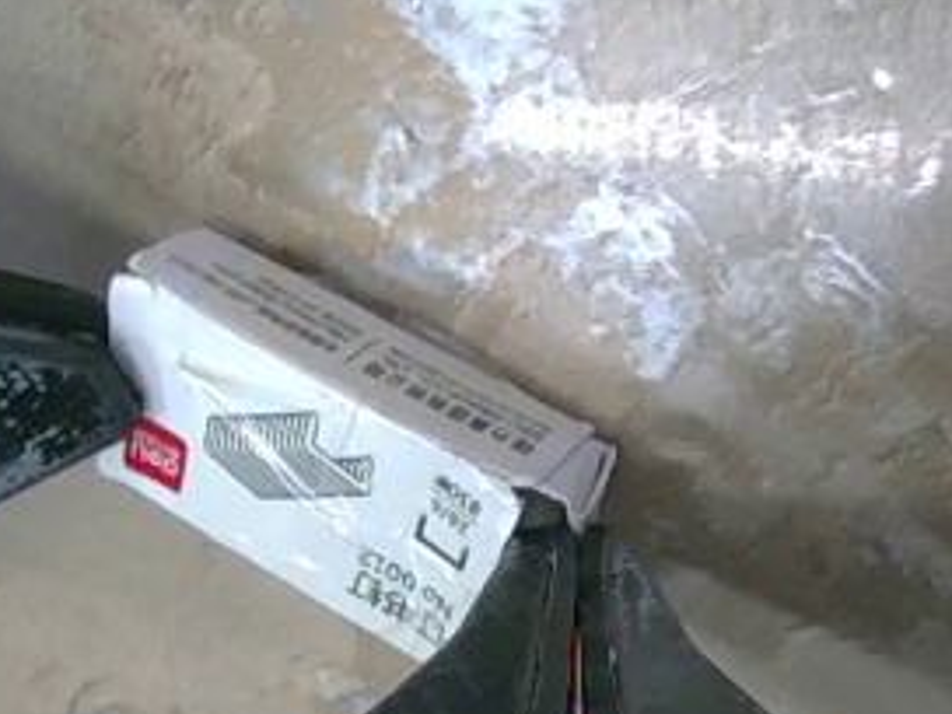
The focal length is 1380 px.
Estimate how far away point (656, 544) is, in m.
0.157
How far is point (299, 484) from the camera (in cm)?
15.4
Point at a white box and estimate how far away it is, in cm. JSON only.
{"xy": [344, 453], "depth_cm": 14.8}
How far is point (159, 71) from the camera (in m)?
0.165
